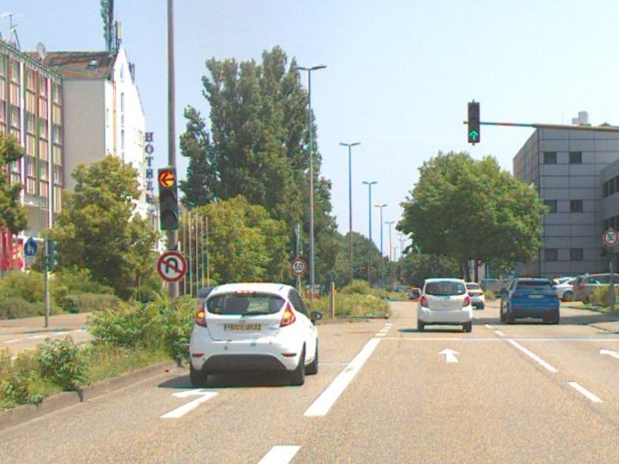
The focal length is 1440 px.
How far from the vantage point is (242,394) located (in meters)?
19.4

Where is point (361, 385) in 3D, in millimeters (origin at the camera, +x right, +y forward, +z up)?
(747, 20694, -2102)

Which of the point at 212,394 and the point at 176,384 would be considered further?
the point at 176,384

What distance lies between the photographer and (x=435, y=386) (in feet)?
65.8

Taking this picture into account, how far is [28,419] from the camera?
1613 centimetres

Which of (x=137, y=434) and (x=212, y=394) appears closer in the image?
(x=137, y=434)

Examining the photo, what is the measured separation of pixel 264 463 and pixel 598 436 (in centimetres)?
365

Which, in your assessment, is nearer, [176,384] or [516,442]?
[516,442]

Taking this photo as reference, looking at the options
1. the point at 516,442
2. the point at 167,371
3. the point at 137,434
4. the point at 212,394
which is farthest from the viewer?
the point at 167,371

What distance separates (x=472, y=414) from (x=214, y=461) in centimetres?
458

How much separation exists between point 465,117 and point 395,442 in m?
29.5

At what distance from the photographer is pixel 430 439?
45.3 ft

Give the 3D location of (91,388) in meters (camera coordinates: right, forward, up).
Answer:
(-2.81, 19.10, -1.95)

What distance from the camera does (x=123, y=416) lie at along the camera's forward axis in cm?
1659

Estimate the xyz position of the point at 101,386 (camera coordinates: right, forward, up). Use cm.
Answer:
(-276, 1962, -197)

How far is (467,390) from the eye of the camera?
19584 mm

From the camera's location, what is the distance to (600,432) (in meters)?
14.1

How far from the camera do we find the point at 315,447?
1304 cm

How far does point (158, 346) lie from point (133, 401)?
6.55m

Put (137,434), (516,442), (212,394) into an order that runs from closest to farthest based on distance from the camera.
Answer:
1. (516,442)
2. (137,434)
3. (212,394)

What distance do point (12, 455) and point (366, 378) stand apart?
9614 millimetres

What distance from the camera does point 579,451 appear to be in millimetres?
12535

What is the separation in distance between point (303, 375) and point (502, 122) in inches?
879
